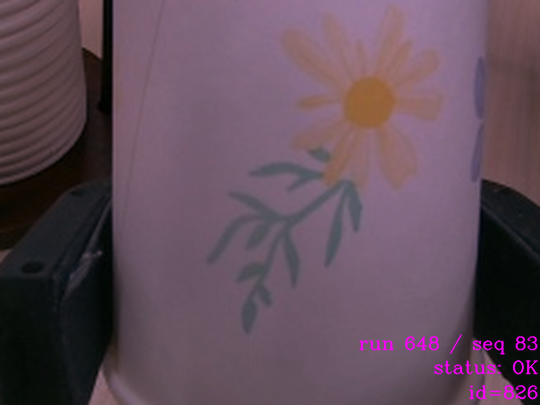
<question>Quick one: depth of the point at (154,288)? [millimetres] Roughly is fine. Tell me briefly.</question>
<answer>Around 63 millimeters.</answer>
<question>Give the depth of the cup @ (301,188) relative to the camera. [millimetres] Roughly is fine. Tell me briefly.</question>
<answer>Somewhere near 55 millimeters.</answer>
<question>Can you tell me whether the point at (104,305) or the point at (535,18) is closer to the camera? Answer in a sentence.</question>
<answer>The point at (104,305) is in front.</answer>
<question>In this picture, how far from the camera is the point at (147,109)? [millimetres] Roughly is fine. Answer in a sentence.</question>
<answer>I'd estimate 59 millimeters.</answer>
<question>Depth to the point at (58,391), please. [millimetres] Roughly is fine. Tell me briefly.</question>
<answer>Approximately 64 millimeters.</answer>
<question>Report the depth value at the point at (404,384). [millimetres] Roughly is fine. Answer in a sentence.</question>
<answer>It's roughly 62 millimeters from the lens.</answer>
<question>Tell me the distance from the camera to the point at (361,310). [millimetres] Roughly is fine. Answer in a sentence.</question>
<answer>That's 59 millimeters.</answer>
